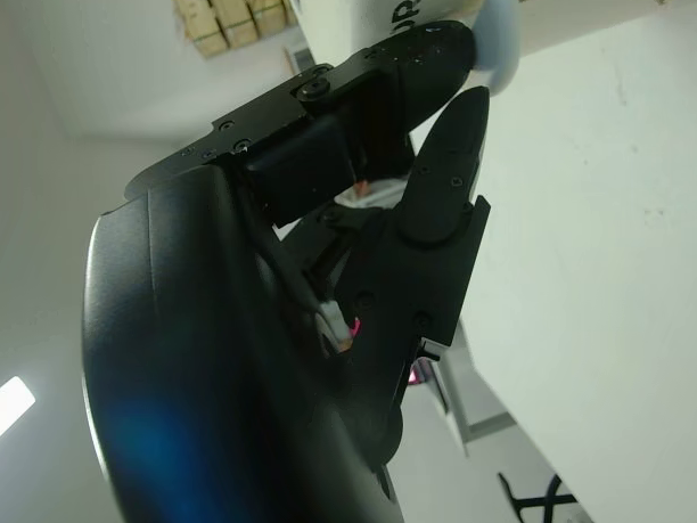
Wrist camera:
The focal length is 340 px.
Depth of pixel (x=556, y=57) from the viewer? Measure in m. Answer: About 0.20 meters.
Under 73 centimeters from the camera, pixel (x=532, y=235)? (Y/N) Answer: Y.
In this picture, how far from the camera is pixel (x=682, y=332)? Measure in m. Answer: About 0.19 meters.
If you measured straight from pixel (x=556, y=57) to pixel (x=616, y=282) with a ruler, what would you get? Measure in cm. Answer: About 15 centimeters.
